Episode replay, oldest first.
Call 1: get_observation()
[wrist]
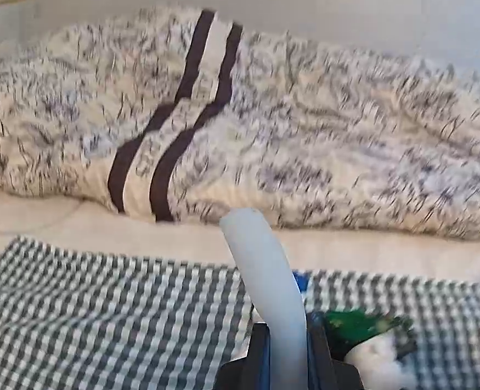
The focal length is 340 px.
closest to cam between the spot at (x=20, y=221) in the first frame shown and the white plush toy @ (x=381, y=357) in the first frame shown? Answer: the white plush toy @ (x=381, y=357) in the first frame shown
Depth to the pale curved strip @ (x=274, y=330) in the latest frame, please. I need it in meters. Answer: about 0.112 m
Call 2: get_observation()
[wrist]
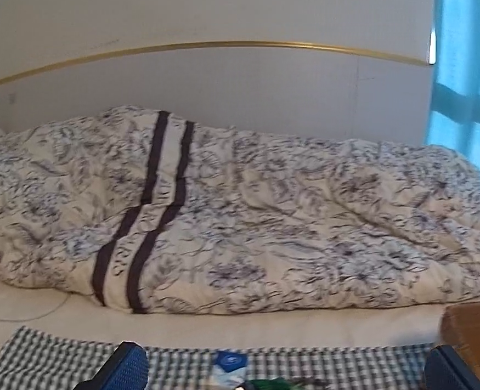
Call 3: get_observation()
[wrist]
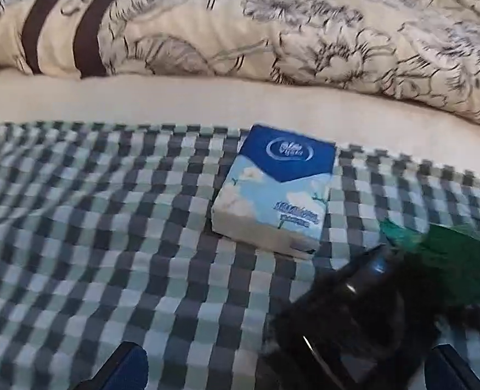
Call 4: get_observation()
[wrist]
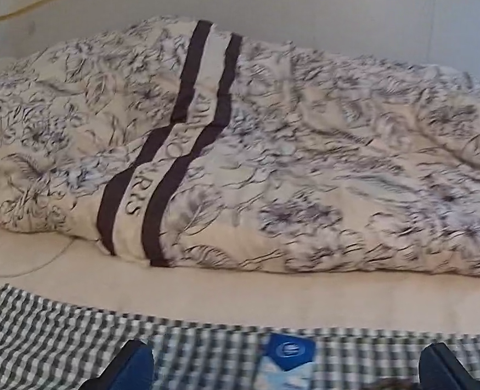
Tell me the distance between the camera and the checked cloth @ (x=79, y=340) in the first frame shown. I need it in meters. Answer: about 0.334 m
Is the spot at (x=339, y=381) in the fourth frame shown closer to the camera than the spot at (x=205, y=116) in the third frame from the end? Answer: yep
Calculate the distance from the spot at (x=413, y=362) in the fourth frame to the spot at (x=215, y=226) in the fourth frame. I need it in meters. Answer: about 0.314 m
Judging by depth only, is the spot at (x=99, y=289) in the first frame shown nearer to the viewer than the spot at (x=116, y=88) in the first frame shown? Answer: yep
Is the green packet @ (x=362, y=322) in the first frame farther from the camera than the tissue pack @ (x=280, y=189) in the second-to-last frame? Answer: yep
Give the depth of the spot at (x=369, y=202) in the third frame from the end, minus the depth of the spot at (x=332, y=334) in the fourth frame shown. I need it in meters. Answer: 0.471 m
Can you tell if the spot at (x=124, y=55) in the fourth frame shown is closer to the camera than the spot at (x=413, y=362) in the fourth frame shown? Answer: nope
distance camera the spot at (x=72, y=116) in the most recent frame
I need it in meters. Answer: about 0.699 m
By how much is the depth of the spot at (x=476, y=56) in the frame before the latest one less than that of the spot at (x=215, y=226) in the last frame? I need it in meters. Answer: 0.209 m
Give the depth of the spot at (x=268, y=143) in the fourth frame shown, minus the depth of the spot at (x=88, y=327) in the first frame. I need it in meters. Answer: 0.340 m
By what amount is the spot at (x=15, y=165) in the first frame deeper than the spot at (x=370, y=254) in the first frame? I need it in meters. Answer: about 0.182 m
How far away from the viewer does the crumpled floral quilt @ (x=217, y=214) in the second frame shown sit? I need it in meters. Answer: about 0.908 m
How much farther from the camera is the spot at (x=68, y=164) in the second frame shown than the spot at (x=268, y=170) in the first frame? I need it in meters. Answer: 0.352 m
